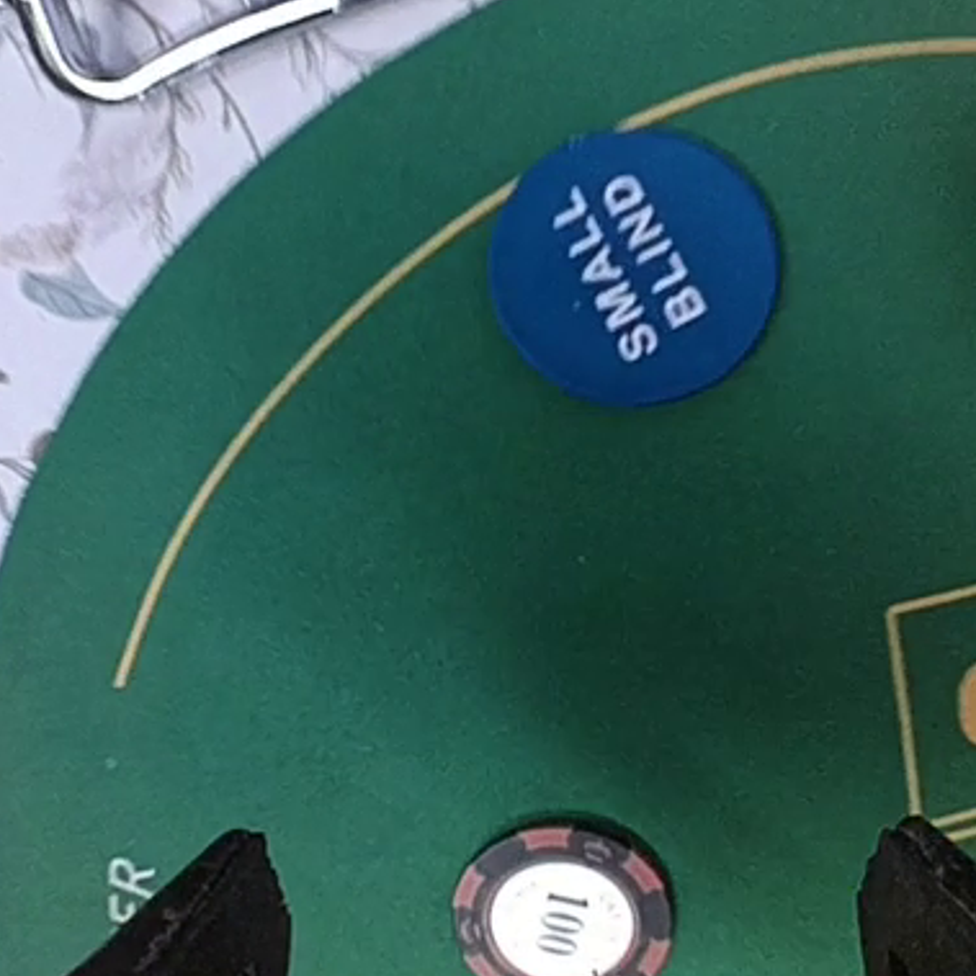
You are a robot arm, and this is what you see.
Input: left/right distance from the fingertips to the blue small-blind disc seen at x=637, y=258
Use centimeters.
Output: right by 1.1
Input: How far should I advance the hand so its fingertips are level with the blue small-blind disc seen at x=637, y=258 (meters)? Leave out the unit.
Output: 0.081
